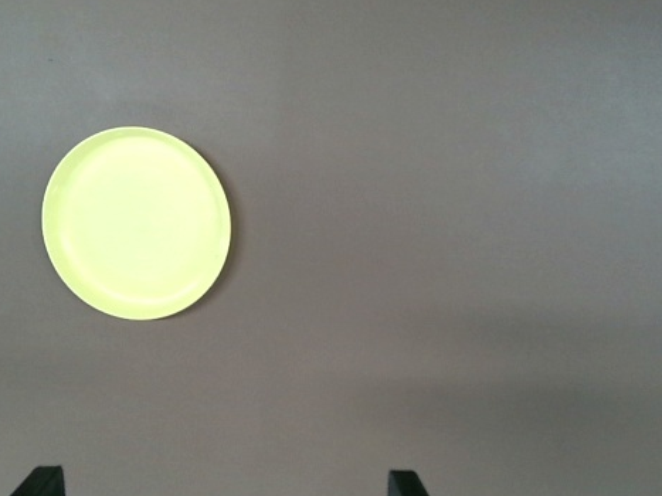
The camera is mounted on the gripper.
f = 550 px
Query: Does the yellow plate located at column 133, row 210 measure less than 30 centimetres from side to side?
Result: Yep.
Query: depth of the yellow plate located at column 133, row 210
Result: 53.9 centimetres.
